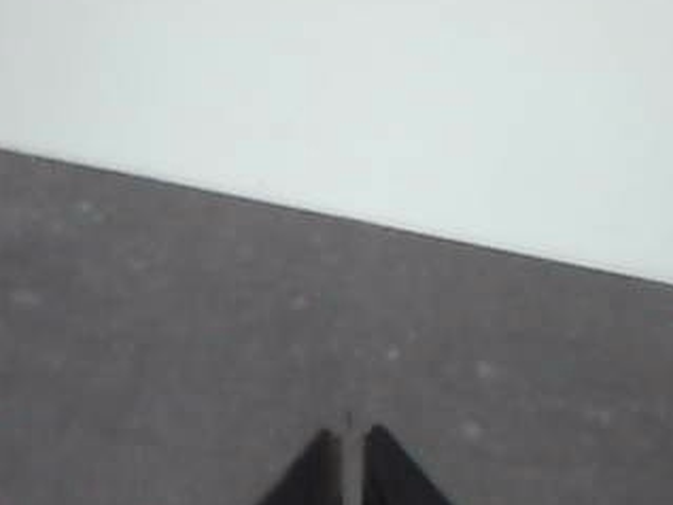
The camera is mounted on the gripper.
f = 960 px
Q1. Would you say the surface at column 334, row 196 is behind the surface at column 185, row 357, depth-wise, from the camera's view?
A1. yep

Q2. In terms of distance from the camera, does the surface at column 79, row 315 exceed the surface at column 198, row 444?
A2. yep

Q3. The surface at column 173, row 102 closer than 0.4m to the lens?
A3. nope

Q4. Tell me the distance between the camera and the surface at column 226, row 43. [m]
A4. around 0.736m

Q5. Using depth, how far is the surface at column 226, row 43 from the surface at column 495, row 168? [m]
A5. around 0.237m

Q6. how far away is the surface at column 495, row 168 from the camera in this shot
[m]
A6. around 0.779m

